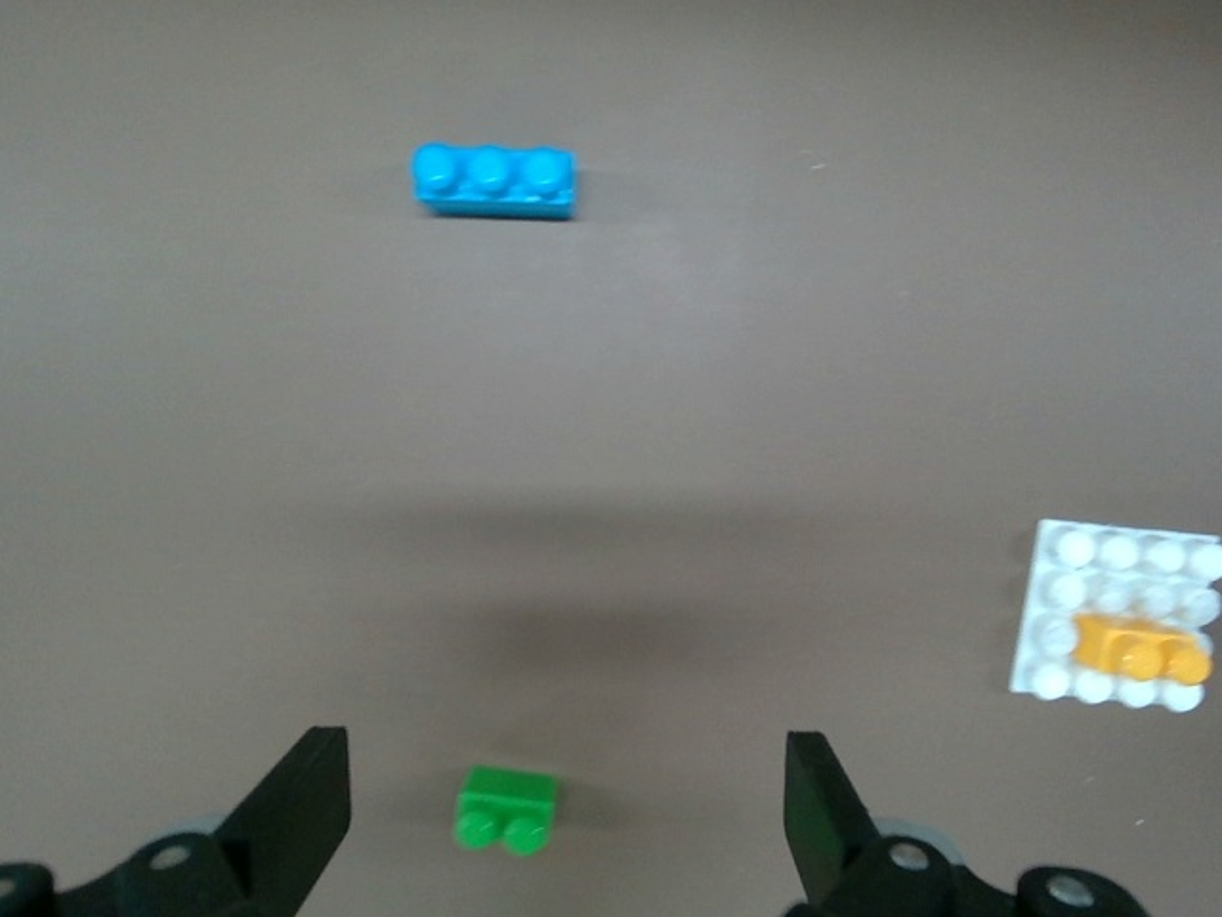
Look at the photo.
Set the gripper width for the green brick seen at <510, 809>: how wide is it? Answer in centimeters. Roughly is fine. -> 7 cm.
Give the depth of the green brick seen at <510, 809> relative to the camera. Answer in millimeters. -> 497 mm.
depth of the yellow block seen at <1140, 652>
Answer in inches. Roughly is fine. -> 19 in.
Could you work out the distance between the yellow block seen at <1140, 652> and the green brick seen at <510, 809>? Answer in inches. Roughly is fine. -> 17 in.
